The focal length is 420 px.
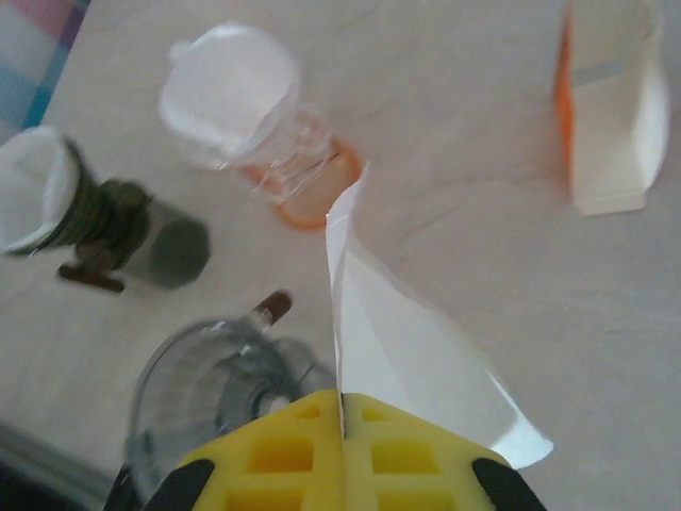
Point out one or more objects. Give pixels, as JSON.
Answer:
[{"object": "coffee filter", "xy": [404, 351]}]

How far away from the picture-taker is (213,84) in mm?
306

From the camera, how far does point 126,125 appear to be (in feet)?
1.935

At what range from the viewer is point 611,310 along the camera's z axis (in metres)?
0.325

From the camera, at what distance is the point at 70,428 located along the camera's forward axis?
47.7 cm

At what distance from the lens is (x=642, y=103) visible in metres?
0.348

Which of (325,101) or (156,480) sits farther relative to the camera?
(325,101)

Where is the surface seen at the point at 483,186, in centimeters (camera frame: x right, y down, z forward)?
(13.7, -6.5, 38.7)

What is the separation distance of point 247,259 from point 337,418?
0.393 m

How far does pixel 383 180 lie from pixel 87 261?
0.300 m

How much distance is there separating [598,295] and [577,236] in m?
0.051

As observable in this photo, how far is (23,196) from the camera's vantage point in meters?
0.359

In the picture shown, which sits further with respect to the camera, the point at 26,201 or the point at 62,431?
the point at 62,431

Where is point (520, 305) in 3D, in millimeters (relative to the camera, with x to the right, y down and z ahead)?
(155, 40, 349)

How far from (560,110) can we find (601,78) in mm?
59

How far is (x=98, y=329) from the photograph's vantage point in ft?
1.654

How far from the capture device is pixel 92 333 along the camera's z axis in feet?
1.660

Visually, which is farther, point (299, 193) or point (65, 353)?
point (65, 353)
